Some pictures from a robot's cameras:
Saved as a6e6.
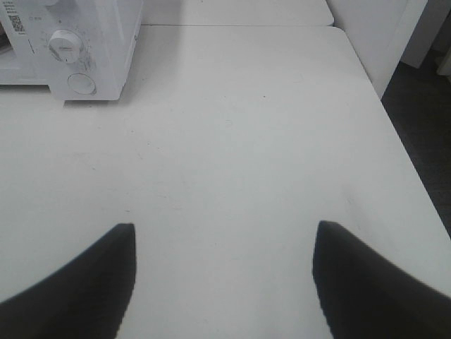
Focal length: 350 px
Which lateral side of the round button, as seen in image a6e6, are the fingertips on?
Right.

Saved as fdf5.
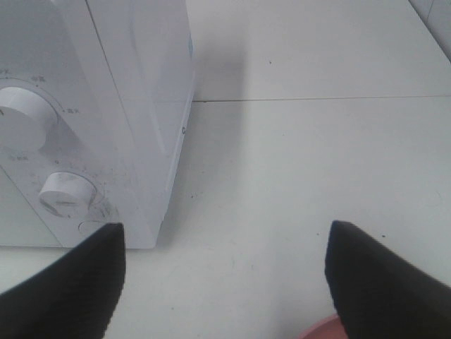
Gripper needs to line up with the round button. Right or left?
Left.

